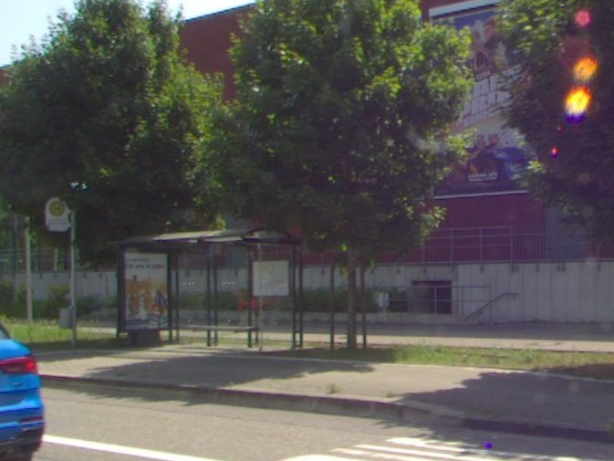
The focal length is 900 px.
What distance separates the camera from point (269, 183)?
17.9 metres

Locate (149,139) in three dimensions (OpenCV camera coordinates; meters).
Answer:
(-3.45, -1.96, 22.03)

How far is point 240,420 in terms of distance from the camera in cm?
1144

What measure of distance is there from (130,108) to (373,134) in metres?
6.91

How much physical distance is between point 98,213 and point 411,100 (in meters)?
9.60

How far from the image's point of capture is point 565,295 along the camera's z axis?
25.6 m

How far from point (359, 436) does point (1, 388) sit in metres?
3.97

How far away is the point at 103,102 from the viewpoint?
22.5 m

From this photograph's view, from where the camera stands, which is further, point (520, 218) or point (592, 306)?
point (520, 218)

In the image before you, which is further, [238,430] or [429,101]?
[429,101]

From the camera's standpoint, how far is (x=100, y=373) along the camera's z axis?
16.1m

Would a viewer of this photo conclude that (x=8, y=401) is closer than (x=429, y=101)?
Yes

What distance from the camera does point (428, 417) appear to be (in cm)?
1080

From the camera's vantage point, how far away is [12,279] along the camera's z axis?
1702 inches

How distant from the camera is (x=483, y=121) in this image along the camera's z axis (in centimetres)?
2998

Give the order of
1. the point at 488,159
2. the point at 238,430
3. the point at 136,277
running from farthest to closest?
the point at 488,159, the point at 136,277, the point at 238,430

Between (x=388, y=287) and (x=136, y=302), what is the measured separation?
34.7 feet

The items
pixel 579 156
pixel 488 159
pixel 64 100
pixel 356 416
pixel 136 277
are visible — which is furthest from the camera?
pixel 488 159

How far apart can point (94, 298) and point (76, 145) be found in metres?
17.8

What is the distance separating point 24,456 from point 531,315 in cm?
2068

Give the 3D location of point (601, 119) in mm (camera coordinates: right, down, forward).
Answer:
(4173, -1562, 12363)

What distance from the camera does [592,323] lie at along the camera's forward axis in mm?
24611

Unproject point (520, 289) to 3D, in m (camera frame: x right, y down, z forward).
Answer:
(6.48, 1.71, 26.74)
